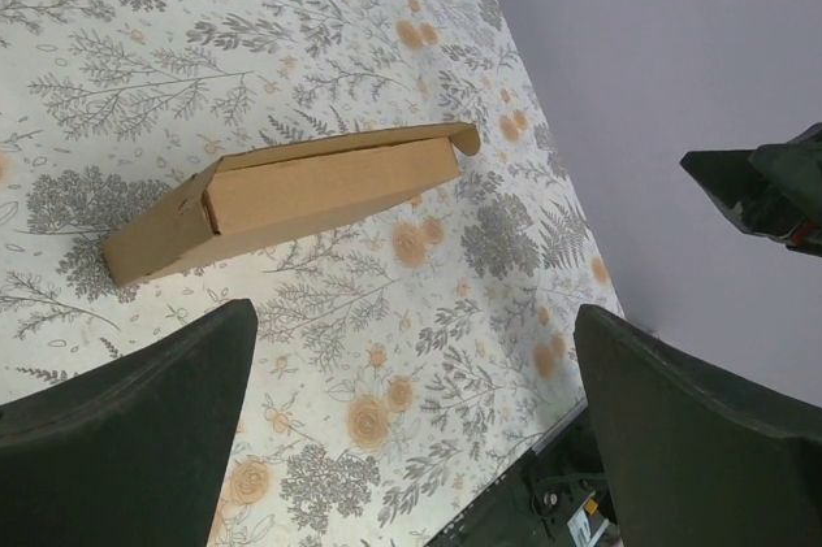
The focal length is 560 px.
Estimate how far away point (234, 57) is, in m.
0.464
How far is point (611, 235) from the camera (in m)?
0.865
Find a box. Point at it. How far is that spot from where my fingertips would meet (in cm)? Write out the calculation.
Where the fingertips would meet: at (417, 311), depth ~ 14.9 cm
Box: at (275, 195), depth ~ 28.5 cm
Ahead = object depth - fingertip depth = 28.5 - 14.9 = 13.6 cm
Right of the fingertips ~ -7.5 cm
Down from the fingertips ~ -4.2 cm
Total distance = sqrt(ahead**2 + right**2 + down**2) = sqrt(13.6**2 + (-7.5)**2 + (-4.2)**2) = 16.1 cm
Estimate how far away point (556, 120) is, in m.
0.878
